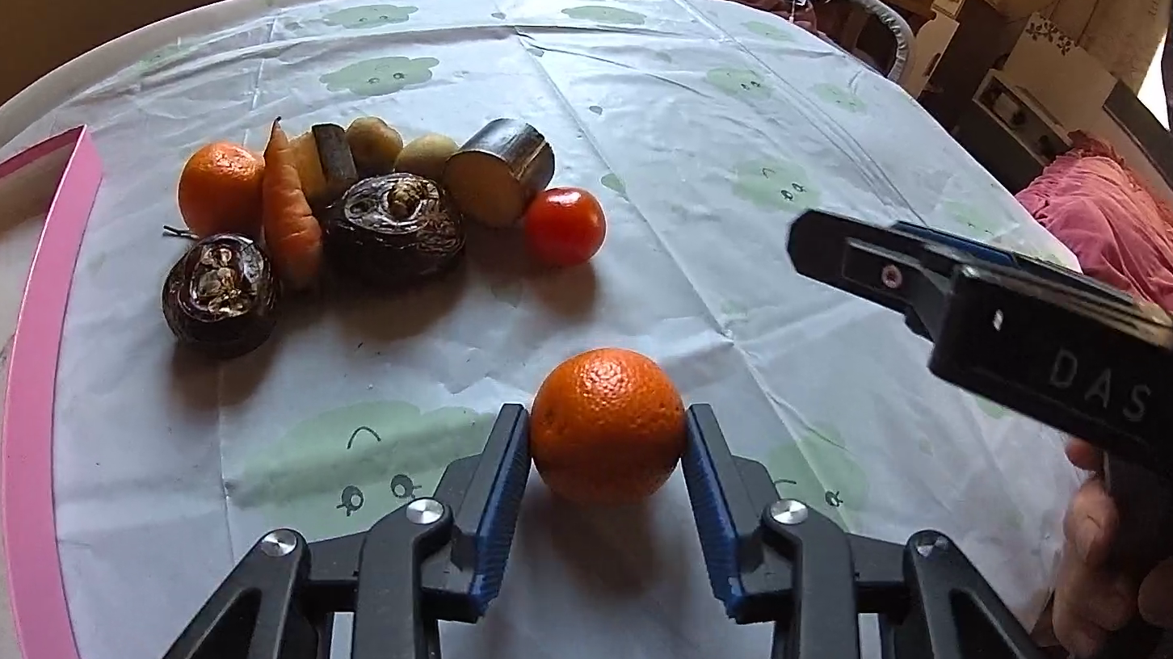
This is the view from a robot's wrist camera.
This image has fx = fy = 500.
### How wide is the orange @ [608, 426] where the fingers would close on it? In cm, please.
3.6 centimeters

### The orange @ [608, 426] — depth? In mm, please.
104 millimeters

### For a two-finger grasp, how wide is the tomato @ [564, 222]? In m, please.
0.028 meters

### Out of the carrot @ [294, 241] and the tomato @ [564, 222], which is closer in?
the carrot

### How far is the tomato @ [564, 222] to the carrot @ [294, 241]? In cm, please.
9.0 centimeters

